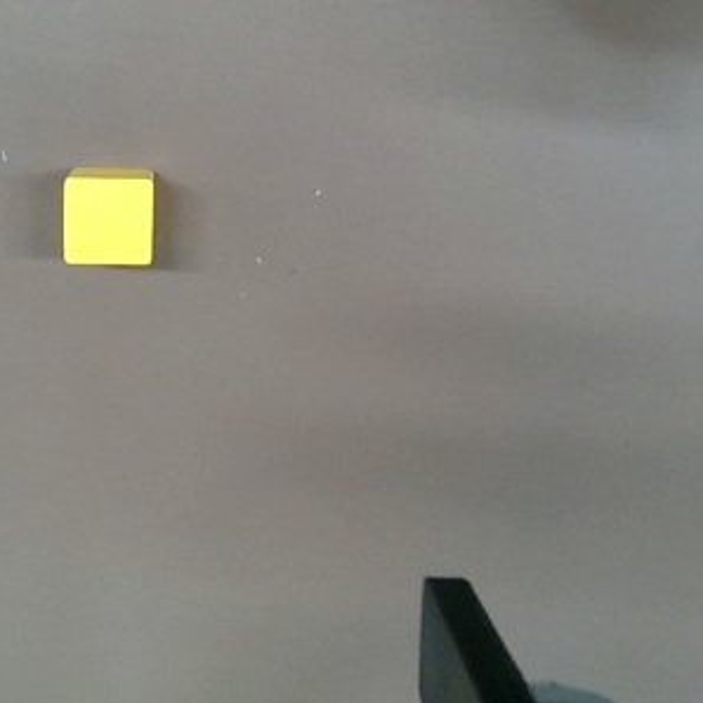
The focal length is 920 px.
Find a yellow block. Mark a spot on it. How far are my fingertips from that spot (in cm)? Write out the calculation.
Where the fingertips would meet: at (163, 600), depth ≈ 16.4 cm
Yellow block: at (109, 199), depth ≈ 50.8 cm
Ahead = object depth - fingertip depth = 50.8 - 16.4 = 34.4 cm
Right of the fingertips ≈ -5.2 cm
Down from the fingertips ≈ -9.8 cm
Total distance = √(ahead² + right² + down²) = √(34.4² + (-5.2)² + (-9.8)²) = 36.1 cm
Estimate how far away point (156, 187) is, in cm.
55.9
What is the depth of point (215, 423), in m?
0.592
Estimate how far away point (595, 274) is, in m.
0.577
